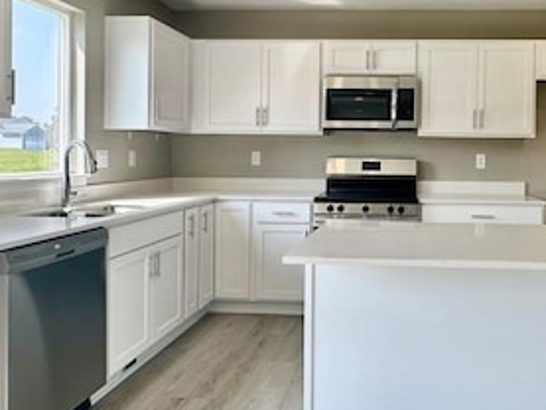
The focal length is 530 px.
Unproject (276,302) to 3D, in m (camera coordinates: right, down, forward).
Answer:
(0.08, 0.72, 4.18)

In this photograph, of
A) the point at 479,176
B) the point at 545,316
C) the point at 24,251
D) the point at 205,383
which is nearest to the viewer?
the point at 545,316

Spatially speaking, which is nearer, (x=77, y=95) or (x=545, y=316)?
(x=545, y=316)

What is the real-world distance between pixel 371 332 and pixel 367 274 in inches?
8.4

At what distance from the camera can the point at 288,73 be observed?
4262mm

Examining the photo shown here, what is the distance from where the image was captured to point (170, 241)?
11.6 ft

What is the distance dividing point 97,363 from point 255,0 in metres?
2.88

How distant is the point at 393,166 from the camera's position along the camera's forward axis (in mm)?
4330

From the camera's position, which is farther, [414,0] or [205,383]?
[414,0]

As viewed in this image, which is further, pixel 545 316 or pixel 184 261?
pixel 184 261

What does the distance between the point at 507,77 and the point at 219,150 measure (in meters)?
2.49

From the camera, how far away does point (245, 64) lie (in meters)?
4.34

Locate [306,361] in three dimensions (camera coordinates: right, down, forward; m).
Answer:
(0.15, 0.58, 2.05)

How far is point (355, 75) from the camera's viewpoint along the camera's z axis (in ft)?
13.3

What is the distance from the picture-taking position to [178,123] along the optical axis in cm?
425

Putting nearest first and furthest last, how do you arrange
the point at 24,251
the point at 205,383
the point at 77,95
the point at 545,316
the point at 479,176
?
the point at 545,316, the point at 24,251, the point at 205,383, the point at 77,95, the point at 479,176

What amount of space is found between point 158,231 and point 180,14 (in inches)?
89.9

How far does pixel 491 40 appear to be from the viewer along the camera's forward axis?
3.93m

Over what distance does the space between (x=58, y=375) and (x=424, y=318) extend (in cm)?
154

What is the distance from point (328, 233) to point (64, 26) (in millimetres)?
2351

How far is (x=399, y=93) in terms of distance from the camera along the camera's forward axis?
396 centimetres

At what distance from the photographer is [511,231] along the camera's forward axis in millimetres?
2247

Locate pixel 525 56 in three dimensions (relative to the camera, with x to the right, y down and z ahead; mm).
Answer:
(1986, -1169, 3799)
